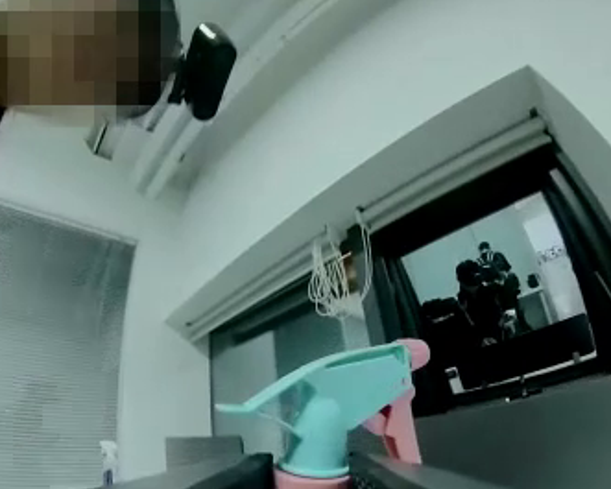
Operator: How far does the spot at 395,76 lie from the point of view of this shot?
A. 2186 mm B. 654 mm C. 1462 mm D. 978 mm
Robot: D
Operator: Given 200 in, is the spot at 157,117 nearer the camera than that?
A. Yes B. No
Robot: A
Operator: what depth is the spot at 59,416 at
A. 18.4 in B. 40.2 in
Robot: B
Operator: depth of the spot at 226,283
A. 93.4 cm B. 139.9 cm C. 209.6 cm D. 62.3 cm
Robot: B
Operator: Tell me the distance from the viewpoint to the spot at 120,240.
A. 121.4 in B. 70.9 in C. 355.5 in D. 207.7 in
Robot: B
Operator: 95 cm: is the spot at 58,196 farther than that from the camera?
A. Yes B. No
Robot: A
